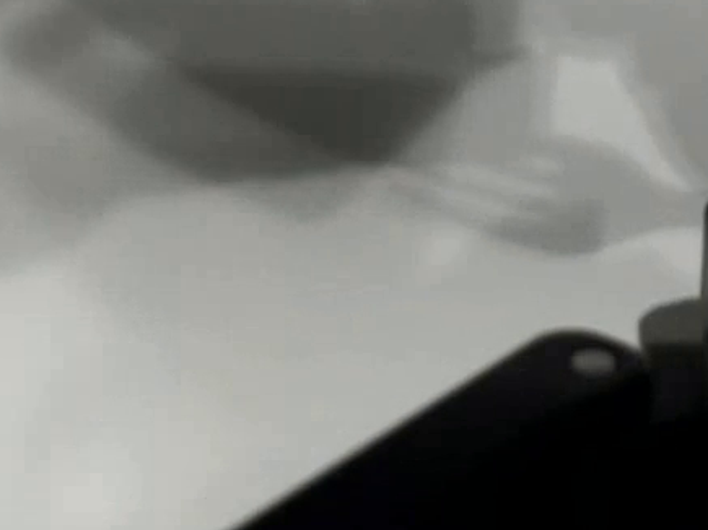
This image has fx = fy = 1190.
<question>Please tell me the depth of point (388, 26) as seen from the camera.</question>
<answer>0.207 meters</answer>
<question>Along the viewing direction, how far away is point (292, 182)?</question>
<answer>0.221 meters</answer>
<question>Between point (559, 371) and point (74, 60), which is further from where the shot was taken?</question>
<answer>Point (74, 60)</answer>
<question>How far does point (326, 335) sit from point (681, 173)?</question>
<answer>0.078 meters</answer>
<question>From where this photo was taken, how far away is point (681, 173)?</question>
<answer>0.232 meters</answer>
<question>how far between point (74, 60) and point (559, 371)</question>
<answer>0.116 meters</answer>
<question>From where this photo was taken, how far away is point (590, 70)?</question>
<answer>0.216 meters</answer>
